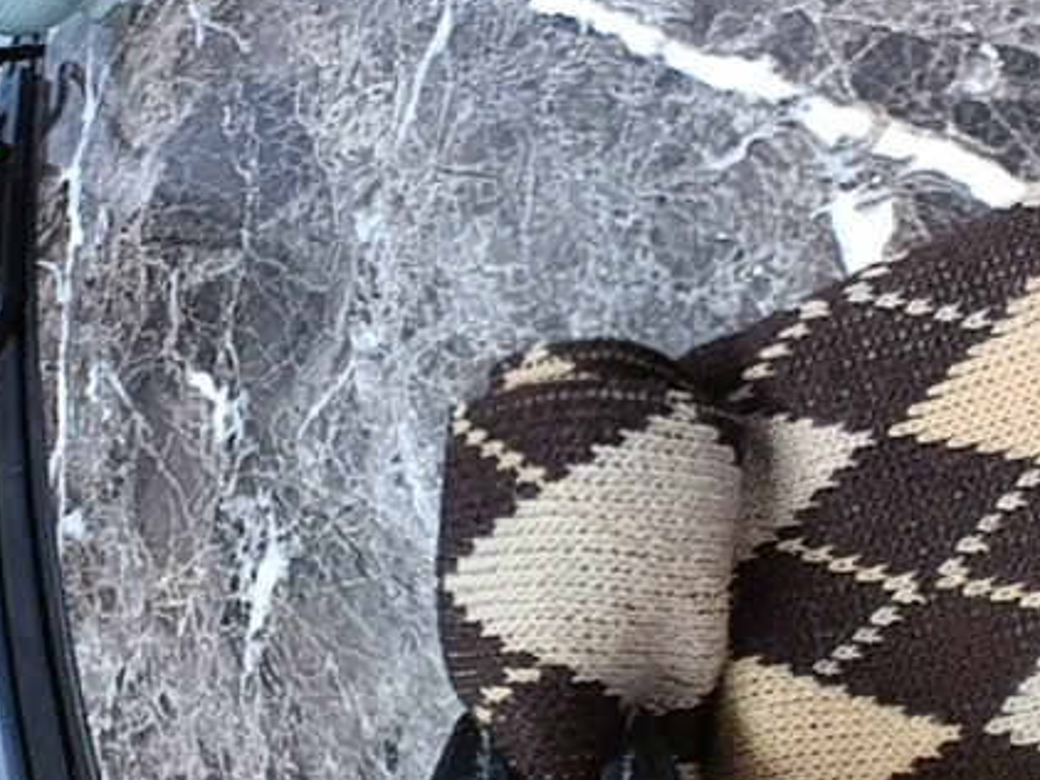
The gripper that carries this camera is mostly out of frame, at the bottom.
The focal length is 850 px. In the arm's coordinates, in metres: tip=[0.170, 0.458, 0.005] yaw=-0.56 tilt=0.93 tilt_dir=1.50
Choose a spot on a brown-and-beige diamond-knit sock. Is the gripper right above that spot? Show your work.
Brown-and-beige diamond-knit sock: pixel (967, 556)
Where the gripper would land: (555, 751)
Gap right in the picture ≈ 0.048 m
Gap up in the picture ≈ 0.022 m
Picture right, in the arm's axes = (cos(yaw), sin(yaw)) = (cos(-0.56), sin(-0.56)) = (0.847, -0.531)
Picture up, in the arm's axes = (-sin(yaw), cos(yaw)) = (0.531, 0.847)
Move = gap right × picture right + gap up × picture up = 0.048 × (0.847, -0.531) + 0.022 × (0.531, 0.847) = (0.052, -0.007) m
Goal = tip + move = (0.170, 0.458) + (0.052, -0.007) = (0.222, 0.451) m
Length of the move = √(0.052² + (-0.007)²) = 0.052 m
Lined up (within 0.02 m)? 0.052 ≥ 0.02, so no
